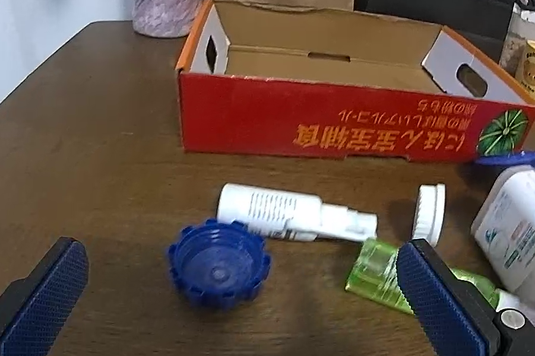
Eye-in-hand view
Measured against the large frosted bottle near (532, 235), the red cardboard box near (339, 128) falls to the left in the image.
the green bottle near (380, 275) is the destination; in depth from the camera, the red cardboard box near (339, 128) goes closer
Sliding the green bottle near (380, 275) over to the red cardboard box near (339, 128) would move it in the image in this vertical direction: up.
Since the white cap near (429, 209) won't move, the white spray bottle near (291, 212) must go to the right in the image to meet it.
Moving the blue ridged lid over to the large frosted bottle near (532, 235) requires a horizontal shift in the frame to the right.
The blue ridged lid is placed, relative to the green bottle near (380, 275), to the left in this shot.
